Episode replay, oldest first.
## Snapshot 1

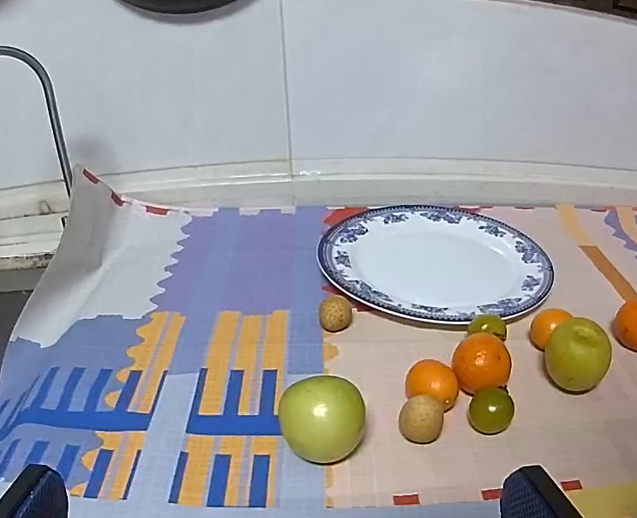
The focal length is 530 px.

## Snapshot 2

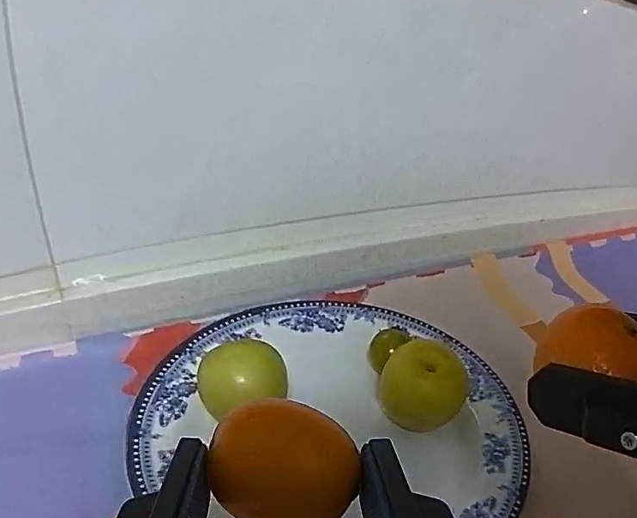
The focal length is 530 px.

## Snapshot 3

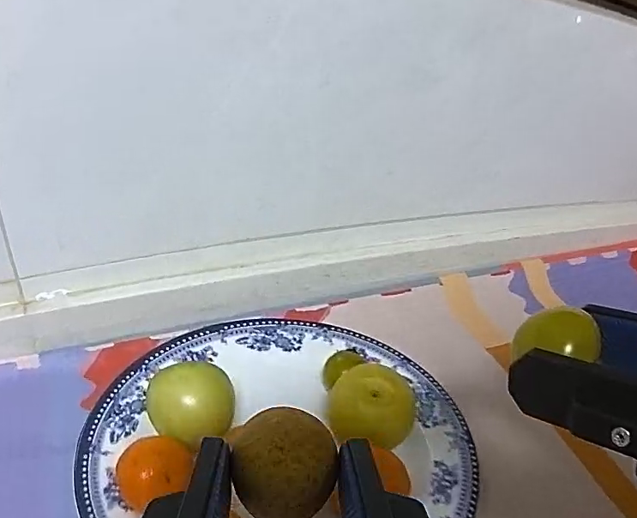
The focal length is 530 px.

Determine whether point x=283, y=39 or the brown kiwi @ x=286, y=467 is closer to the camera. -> The brown kiwi @ x=286, y=467 is nearer.
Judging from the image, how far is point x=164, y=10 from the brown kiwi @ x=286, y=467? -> Close to 0.255 m.
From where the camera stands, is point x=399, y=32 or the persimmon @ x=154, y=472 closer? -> Pretty sure it's the persimmon @ x=154, y=472.
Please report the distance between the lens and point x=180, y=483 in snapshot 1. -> That's 0.272 m.
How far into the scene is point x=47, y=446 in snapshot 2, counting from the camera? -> The camera is 0.256 m from point x=47, y=446 in snapshot 2.
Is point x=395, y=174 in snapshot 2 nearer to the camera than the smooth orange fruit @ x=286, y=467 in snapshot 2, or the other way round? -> The smooth orange fruit @ x=286, y=467 in snapshot 2 sits closer.
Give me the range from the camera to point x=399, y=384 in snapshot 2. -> 0.265 m.
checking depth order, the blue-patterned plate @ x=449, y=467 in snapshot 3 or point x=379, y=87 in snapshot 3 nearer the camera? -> It looks like the blue-patterned plate @ x=449, y=467 in snapshot 3 is nearer.
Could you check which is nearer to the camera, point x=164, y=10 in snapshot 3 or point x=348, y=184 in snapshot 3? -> Point x=164, y=10 in snapshot 3 is nearer.
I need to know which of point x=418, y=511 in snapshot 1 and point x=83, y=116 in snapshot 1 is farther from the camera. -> Looks like point x=83, y=116 in snapshot 1.
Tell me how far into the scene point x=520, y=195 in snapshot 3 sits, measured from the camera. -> Point x=520, y=195 in snapshot 3 sits about 0.432 m away.
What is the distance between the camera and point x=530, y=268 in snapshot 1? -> It's roughly 0.463 m from the lens.
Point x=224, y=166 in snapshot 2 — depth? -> 0.326 m or so.
